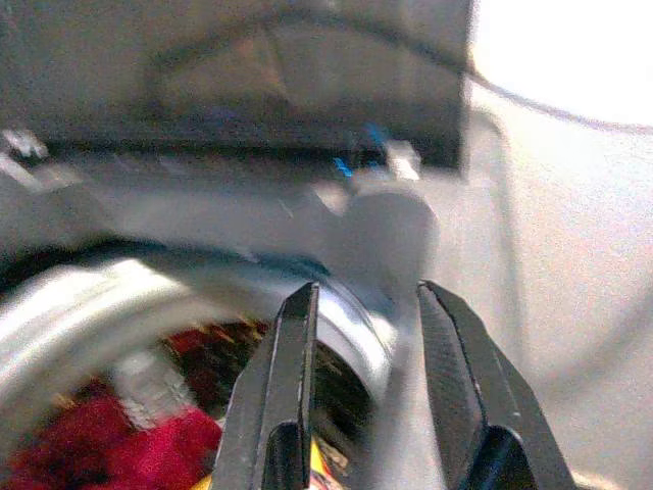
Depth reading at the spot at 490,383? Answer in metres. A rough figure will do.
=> about 0.07 m
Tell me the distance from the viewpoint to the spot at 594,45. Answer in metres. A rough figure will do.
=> about 0.35 m
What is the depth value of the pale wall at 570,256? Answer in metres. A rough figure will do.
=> about 0.44 m
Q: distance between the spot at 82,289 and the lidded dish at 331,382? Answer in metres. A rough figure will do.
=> I don't see any lidded dish in this image.
